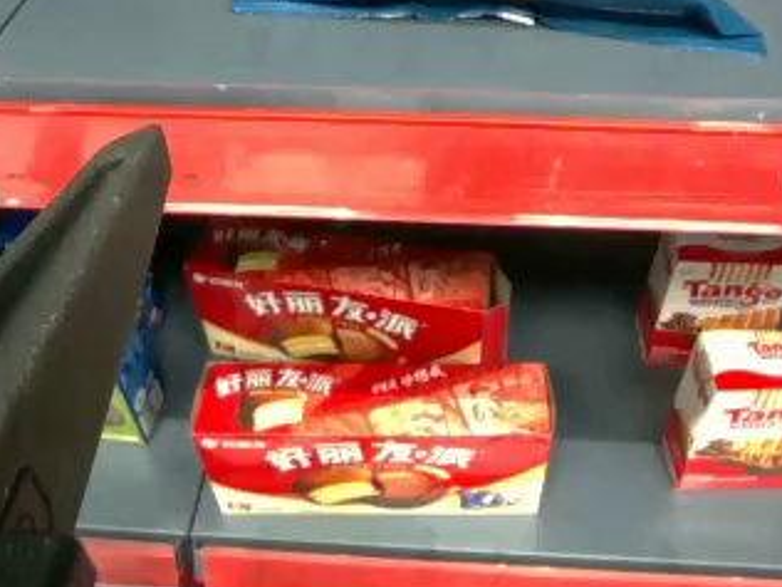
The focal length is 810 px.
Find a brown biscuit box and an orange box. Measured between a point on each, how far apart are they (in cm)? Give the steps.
Brown biscuit box: at (313, 295), depth ≈ 62.6 cm
Orange box: at (345, 439), depth ≈ 53.9 cm
Gap across the image ≈ 9.0 cm
Depth gap = 62.6 - 53.9 = 8.7 cm
Distance = √(gap across the image² + depth gap²) = √(9.0² + 8.7²) = 12.5 cm
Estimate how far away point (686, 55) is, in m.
0.31
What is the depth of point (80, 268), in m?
0.09
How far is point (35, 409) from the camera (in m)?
0.08
